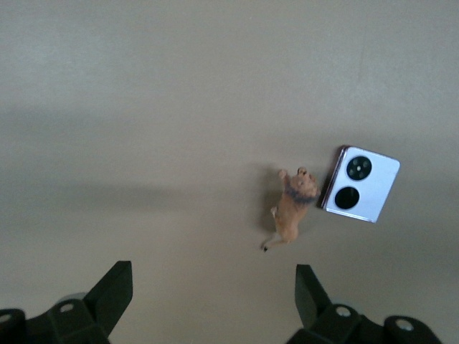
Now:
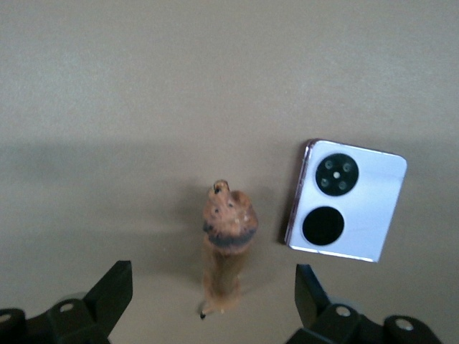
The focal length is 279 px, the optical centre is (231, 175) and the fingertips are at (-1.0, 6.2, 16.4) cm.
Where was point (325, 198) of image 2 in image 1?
[350, 182]
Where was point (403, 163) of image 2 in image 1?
[398, 164]
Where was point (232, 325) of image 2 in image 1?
[281, 257]
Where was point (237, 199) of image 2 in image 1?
[310, 178]
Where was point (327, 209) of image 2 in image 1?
[350, 188]
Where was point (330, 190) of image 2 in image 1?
[353, 177]
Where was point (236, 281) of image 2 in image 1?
[296, 226]
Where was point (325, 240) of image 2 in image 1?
[347, 206]
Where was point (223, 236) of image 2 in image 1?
[306, 197]
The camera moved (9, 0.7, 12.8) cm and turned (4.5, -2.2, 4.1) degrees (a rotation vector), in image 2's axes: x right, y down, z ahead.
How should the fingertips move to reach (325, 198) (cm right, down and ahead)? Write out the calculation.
Same point in image 1: (350, 182)
Lens distortion: small
Corrected for the turn = (350, 182) rotated by (-4.5, 2.2, -4.1) degrees = (364, 195)
Disparity in x = 364 - 325 = 39 px
Pixels from centre = 364 - 231 = 133 px
Depth = (focal length * move right - pixels from centre * move ahead) / disparity = (279 * 9 - 133 * 12.8) / 39 = (2511 - 1702.4) / 39 = 808.6 / 39 = 20.7 cm
Right of the camera = (x - centre x) * depth / focal length = (325 - 231) * 20.7 / 279 = 7.0 cm
Down from the camera = (y - centre y) * depth / focal length = (198 - 175) * 20.7 / 279 = 1.7 cm
Offset = (right, down, depth) - fingertips = (7.0, 1.7, 20.7) - (-1.0, 6.2, 16.4) = (8.0, -4.5, 4.3) cm
If I closed now, would that point be between the fingertips? no
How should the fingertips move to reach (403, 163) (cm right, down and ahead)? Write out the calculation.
Same point in image 1: (398, 164)
Lens distortion: small, but the parallax is too slight for a reliable depth
Depth ~ 19.5 cm
Right of the camera = (x - centre x) * depth / focal length = (403 - 231) * 19.5 / 279 = 12.0 cm
Down from the camera = (y - centre y) * depth / focal length = (163 - 175) * 19.5 / 279 = -0.8 cm
Offset = (right, down, depth) - fingertips = (12.0, -0.8, 19.5) - (-1.0, 6.2, 16.4) = (13.0, -7.0, 3.1) cm
If I closed now, would that point be between the fingertips? no
